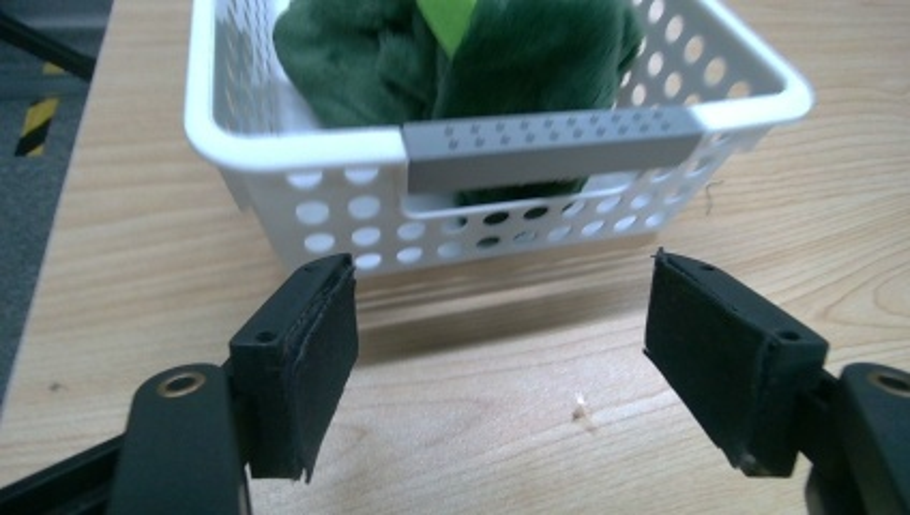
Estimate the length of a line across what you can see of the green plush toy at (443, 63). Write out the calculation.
Physical size ≈ 15.0 cm
Edge pixels: (282, 63), (632, 63)
Size in the image = 632 - 282 = 350 px
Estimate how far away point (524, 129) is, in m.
0.114
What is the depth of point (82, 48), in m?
1.092
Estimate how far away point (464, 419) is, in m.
0.148
